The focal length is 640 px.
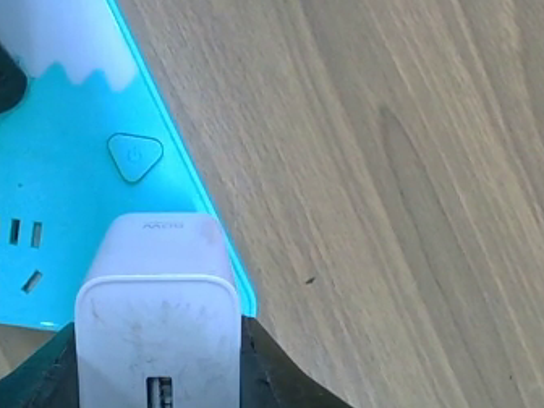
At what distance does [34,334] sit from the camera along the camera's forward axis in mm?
209

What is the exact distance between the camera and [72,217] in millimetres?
182

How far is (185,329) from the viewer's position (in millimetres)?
119

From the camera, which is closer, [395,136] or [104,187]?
[104,187]

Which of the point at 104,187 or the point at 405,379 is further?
the point at 405,379

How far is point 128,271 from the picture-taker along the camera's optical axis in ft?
0.394

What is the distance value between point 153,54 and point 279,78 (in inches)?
1.83

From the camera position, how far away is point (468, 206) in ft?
0.818

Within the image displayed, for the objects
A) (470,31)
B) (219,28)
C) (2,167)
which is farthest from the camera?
(470,31)

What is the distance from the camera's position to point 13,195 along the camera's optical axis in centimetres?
17.9

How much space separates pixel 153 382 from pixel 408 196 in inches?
5.85

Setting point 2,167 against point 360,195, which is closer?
point 2,167

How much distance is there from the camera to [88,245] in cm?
18.4

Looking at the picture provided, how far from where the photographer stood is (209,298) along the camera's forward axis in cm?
11.9

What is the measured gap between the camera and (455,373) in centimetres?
24.1

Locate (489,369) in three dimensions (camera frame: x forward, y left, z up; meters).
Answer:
(0.244, -0.080, -0.062)

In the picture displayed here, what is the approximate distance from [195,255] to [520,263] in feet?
0.530

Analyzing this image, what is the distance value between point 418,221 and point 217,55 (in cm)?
9.5

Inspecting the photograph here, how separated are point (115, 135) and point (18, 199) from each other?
0.112 ft

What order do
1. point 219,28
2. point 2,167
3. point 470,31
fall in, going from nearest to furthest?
point 2,167 < point 219,28 < point 470,31

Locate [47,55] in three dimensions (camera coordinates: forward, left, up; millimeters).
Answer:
(178, 63, 42)

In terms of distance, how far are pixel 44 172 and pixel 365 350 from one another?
12.9 centimetres

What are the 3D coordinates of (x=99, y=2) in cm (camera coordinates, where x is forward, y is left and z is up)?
(17.9, 4.9, 5.7)
